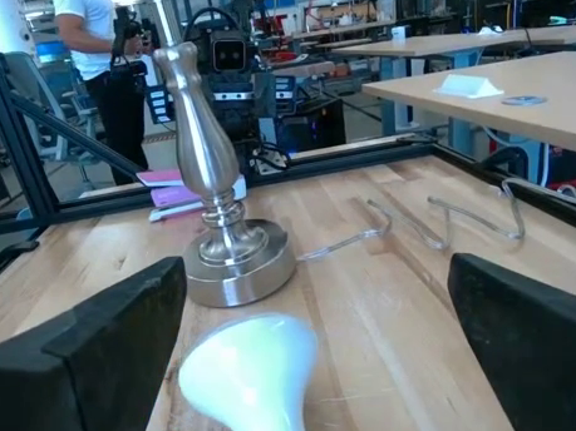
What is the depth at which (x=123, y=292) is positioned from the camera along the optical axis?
80 mm

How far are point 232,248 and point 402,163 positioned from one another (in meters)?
0.438

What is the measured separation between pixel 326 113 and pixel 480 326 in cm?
254.8

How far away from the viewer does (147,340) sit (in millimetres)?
82

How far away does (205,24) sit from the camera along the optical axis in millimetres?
549

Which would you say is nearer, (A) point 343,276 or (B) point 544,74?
(A) point 343,276

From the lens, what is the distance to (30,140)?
0.672 m

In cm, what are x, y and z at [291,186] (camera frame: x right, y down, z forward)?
(0.6, -5.2, 71.8)

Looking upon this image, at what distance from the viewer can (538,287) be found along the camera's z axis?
3.35 inches

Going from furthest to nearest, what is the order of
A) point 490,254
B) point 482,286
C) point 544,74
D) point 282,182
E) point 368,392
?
1. point 544,74
2. point 282,182
3. point 490,254
4. point 368,392
5. point 482,286

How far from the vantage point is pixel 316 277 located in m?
0.438

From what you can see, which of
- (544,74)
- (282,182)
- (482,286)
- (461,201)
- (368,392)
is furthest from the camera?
(544,74)

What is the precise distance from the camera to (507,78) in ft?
3.358

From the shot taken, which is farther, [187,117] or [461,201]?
[461,201]

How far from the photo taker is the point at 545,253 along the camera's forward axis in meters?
0.409

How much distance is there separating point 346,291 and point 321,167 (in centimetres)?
38.2

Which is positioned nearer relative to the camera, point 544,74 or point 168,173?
point 168,173

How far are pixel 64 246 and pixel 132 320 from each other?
0.633 meters

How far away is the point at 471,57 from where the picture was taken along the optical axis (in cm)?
201.6

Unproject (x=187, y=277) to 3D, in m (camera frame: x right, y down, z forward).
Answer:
(-0.104, 0.064, 0.417)

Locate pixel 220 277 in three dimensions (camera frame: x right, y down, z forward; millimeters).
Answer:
(-67, 61, 401)

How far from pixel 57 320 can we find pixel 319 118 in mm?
2506
